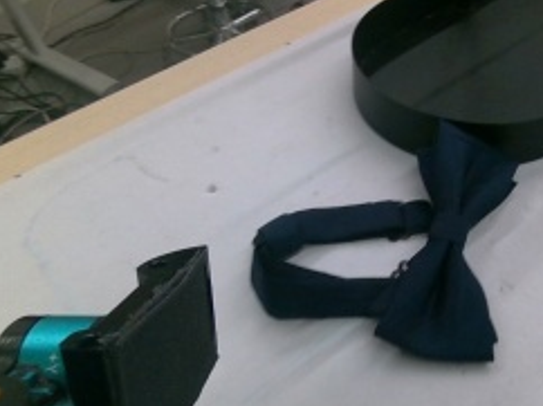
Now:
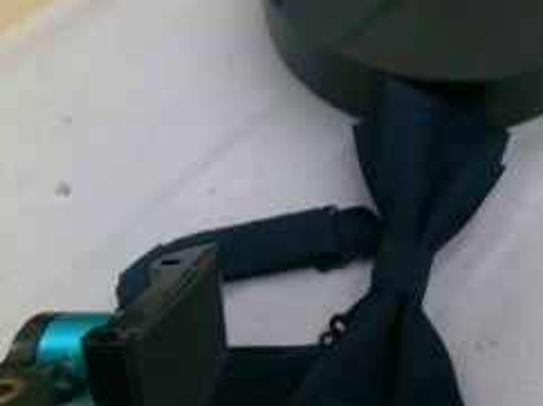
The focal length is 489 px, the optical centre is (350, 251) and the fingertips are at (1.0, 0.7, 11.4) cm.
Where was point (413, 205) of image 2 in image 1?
[456, 192]
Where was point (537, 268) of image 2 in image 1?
[540, 245]
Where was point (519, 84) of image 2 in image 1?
[529, 132]
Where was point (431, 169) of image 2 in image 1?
[468, 175]
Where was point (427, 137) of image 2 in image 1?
[466, 157]
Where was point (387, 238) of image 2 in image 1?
[437, 214]
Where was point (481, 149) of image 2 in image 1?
[500, 168]
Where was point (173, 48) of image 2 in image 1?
[290, 111]
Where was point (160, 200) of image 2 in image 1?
[279, 196]
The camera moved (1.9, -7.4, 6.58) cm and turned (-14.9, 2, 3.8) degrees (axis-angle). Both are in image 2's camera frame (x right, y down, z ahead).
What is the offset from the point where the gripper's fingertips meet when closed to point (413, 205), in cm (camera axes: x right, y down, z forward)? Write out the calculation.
In image 1: (456, 192)
Lens distortion: small
With the camera's turn undone = (456, 192) rotated by (14.9, -2, -3.8) degrees = (436, 50)
Parallax in y = 50 − 205 = -155 px
Pixels from centre = 50 − 251 = -201 px
Depth = (focal length × move down − pixels from centre × move ahead) ÷ parallax = (489 × (-7.4) − (-201) × 6.58) ÷ (-155) = (-3618.6 − (-1322.58)) ÷ (-155) = -2296.02 ÷ (-155) = 14.8 cm
Right of the camera = (x − centre x) × depth ÷ focal length = (413 − 350) × 14.8 ÷ 489 = 1.9 cm
Down from the camera = (y − centre y) × depth ÷ focal length = (205 − 251) × 14.8 ÷ 489 = -1.4 cm
From the fingertips = (right, down, depth) − fingertips = (1.9, -1.4, 14.8) − (1.0, 0.7, 11.4) = (0.9, -2.1, 3.4) cm
Between the fingers? no
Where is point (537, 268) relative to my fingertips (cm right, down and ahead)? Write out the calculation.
In image 1: (540, 245)
Lens distortion: small
With the camera's turn undone = (540, 245) rotated by (14.9, -2, -3.8) degrees = (523, 103)
Parallax in y = 103 − 268 = -165 px
Pixels from centre = 103 − 251 = -148 px
Depth = (focal length × move down − pixels from centre × move ahead) ÷ parallax = (489 × (-7.4) − (-148) × 6.58) ÷ (-165) = (-3618.6 − (-973.84)) ÷ (-165) = -2644.76 ÷ (-165) = 16.0 cm
Right of the camera = (x − centre x) × depth ÷ focal length = (537 − 350) × 16.0 ÷ 489 = 6.1 cm
Down from the camera = (y − centre y) × depth ÷ focal length = (268 − 251) × 16.0 ÷ 489 = 0.6 cm
From the fingertips = (right, down, depth) − fingertips = (6.1, 0.6, 16.0) − (1.0, 0.7, 11.4) = (5.1, -0.1, 4.6) cm
Between the fingers? no
